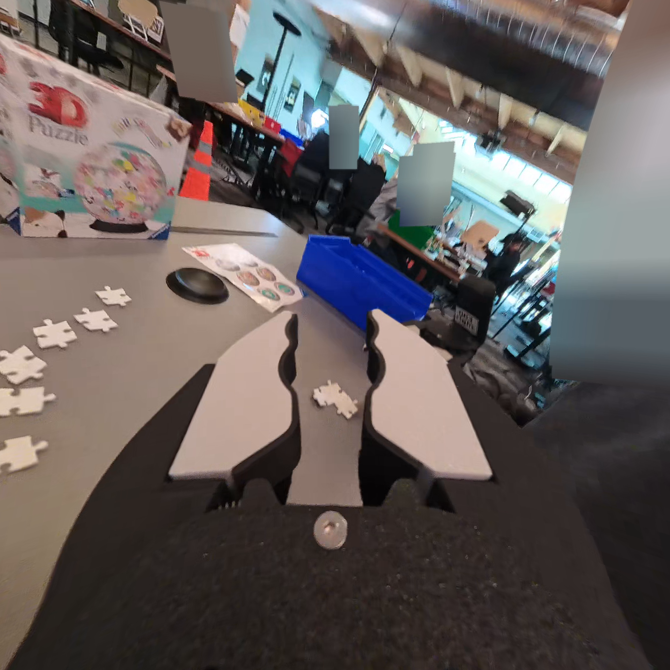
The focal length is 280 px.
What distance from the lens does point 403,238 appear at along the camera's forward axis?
183.8cm

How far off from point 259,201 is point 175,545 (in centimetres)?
393.9

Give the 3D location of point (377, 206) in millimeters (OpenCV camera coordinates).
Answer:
(342, -1028, 2247)

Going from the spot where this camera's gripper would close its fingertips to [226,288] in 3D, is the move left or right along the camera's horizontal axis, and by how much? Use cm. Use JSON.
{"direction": "left", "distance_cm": 17.8}

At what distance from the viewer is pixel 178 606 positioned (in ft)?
0.13

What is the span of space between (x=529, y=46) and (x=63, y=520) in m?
4.96

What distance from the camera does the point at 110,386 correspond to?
0.855 feet

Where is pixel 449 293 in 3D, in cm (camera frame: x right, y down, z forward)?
(144.2, -52.6, 354.7)

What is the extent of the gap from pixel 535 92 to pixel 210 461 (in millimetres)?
4773

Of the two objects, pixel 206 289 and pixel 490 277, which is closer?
pixel 206 289

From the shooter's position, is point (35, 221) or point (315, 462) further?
point (35, 221)

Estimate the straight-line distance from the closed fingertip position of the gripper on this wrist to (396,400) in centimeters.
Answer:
7.2

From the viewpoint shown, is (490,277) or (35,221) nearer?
(35,221)

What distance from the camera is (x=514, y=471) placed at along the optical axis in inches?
2.44

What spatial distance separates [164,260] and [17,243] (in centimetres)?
15.7

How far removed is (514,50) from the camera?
3162 mm

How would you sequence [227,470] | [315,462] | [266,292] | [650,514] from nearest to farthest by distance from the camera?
[227,470] → [650,514] → [315,462] → [266,292]

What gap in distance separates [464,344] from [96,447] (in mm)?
399

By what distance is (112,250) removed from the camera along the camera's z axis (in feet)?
1.35

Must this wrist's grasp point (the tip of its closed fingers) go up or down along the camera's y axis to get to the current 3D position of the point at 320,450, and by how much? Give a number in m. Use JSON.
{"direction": "down", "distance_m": 0.140}

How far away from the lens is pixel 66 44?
2.87 meters

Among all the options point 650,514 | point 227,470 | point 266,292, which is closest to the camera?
point 227,470

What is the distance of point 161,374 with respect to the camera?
29.5 cm

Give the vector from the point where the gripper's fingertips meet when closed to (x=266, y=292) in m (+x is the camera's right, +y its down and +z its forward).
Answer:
(-0.129, -0.071, 0.390)

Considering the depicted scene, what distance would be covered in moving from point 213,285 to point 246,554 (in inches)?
17.81

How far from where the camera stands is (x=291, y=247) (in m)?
0.81

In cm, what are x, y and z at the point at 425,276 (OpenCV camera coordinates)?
(85.5, -55.4, 266.4)
